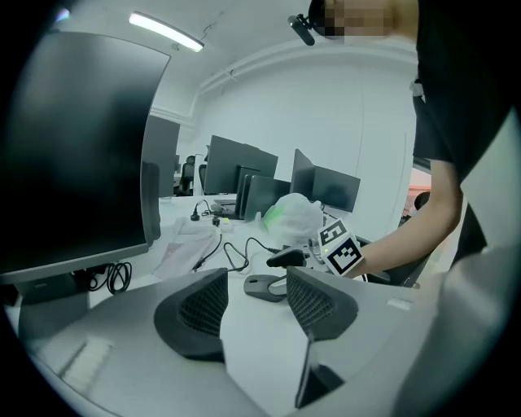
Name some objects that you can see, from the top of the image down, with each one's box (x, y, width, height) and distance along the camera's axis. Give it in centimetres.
- black computer monitor: [142, 116, 39, 81]; 36.3 cm
- black computer monitor: [204, 136, 74, 58]; 66.9 cm
- black computer monitor: [290, 149, 25, 51]; 75.6 cm
- black office chair: [178, 163, 17, 33]; 206.8 cm
- black office chair: [199, 165, 8, 25]; 105.9 cm
- black computer monitor: [312, 167, 49, 45]; 109.3 cm
- white plastic bag: [263, 194, 60, 52]; 47.3 cm
- white plastic bag: [153, 217, 66, 63]; 36.9 cm

